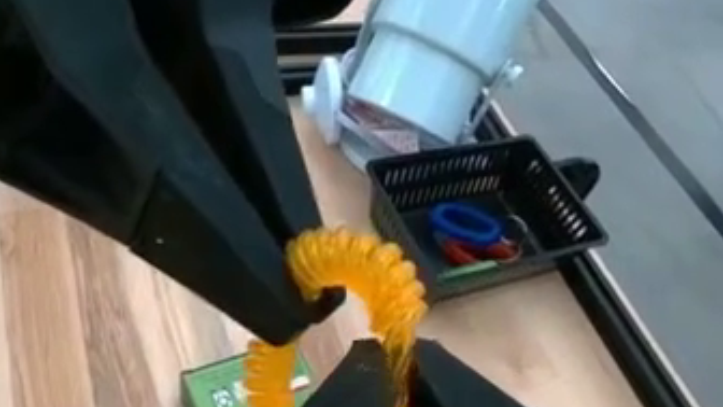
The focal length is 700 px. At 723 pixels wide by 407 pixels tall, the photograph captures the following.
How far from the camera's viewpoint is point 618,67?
2515 mm

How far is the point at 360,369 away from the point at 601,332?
0.478 m

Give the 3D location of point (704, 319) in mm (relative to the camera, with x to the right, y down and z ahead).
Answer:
(872, 298, 1804)

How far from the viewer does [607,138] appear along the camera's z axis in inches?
87.46

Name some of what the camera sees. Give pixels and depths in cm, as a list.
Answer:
- black basket [480,209]: 57.6 cm

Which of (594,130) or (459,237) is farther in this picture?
(594,130)

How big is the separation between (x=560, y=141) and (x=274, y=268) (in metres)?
2.127

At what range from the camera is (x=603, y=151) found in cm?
217.4

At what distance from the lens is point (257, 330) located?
0.415 ft

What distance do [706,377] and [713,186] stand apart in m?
0.738

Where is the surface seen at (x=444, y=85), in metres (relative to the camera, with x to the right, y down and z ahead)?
(0.058, -0.084, 0.512)

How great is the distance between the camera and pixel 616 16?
276.3 centimetres

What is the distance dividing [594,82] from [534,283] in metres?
2.027

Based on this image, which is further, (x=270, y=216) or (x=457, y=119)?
(x=457, y=119)

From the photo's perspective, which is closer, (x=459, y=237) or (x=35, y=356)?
(x=35, y=356)

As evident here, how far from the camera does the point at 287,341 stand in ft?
0.411

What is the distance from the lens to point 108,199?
0.130 meters

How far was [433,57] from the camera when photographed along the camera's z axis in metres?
0.507
